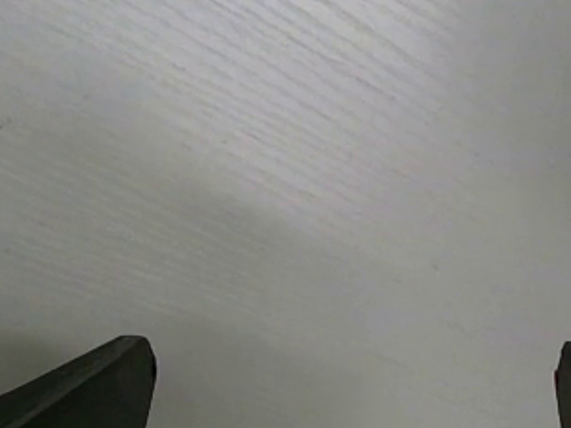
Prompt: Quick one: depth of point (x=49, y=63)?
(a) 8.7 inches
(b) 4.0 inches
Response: (a)

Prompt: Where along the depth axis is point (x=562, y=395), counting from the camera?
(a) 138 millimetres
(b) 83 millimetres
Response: (a)

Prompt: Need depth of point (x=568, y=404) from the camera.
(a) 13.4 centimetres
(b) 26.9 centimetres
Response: (a)

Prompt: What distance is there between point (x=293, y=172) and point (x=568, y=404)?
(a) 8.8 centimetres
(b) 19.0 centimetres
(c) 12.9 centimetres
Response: (c)

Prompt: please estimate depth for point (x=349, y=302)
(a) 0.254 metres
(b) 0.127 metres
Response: (a)

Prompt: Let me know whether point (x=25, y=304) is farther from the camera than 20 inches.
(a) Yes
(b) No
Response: (b)

